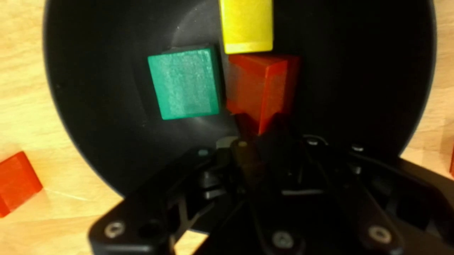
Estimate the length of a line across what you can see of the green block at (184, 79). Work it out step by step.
Physical size ~ 4.4 cm
Endpoints: (181, 49), (190, 117)
Size in pixels = sqrt((190 - 181)**2 + (117 - 49)**2) = 69 px
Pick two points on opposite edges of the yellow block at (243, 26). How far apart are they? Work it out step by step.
Physical size ~ 2.8 cm
Endpoints: (222, 27), (272, 26)
Size in pixels = sqrt((272 - 222)**2 + (27 - 26)**2) = 50 px
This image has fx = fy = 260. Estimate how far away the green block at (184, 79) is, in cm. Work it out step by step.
Distance = focal length * physical size / size in pixels = 260 * 4.4 / 69 = 16.6 cm
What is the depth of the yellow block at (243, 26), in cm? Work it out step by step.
Distance = focal length * physical size / size in pixels = 260 * 2.8 / 50 = 14.6 cm
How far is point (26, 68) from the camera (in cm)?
20.4
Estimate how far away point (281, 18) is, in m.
0.168
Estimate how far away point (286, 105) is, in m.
0.168
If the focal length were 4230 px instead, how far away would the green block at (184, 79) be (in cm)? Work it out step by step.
Distance = focal length * physical size / size in pixels = 4230 * 4.4 / 69 = 269.7 cm
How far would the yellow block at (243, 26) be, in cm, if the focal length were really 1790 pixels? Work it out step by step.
Distance = focal length * physical size / size in pixels = 1790 * 2.8 / 50 = 100.2 cm
